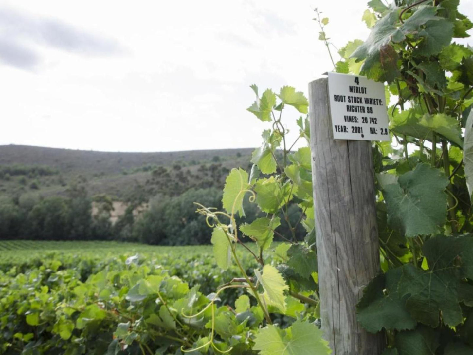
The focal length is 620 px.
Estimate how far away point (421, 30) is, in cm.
113.9
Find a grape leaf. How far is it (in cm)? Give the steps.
Pixel: (417, 200)
Opposite edges: (405, 233), (430, 167)
Apparent span = sqrt((430 - 405)^2 + (233 - 167)^2) = 71 px
Real span ≈ 12.3 cm
Distance = focal length * real span / apparent span = 620 * 12.3 / 71 = 107.4 cm
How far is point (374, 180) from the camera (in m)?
1.241
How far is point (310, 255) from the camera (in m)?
1.267
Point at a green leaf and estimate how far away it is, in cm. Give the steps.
Pixel: (426, 125)
Opposite edges: (391, 120), (461, 131)
Apparent span = sqrt((461 - 391)^2 + (131 - 120)^2) = 71 px
Real span ≈ 13.2 cm
Distance = focal length * real span / apparent span = 620 * 13.2 / 71 = 115.3 cm
